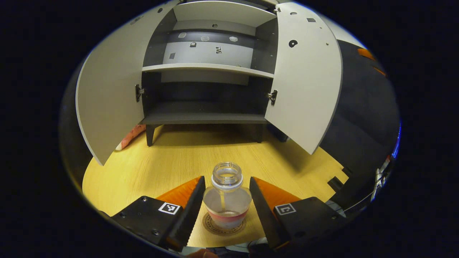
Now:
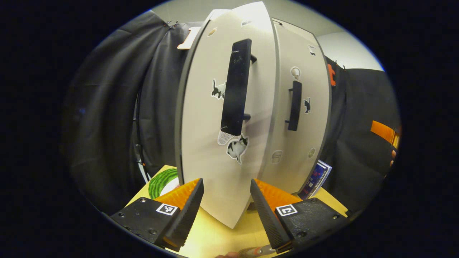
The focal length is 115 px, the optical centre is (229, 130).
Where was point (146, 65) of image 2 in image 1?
out of view
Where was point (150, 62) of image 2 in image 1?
out of view
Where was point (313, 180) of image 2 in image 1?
hidden
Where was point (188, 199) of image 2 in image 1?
on the gripper
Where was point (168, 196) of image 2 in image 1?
on the gripper
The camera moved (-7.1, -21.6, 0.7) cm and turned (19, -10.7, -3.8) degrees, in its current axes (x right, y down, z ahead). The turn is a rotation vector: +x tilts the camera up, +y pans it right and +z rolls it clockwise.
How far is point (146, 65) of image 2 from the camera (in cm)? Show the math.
Match in image 1: out of view, so can't triangulate
Estimated depth ≈ 46.9 cm
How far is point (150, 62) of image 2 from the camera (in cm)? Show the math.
Match in image 1: out of view, so can't triangulate
Estimated depth ≈ 49.3 cm
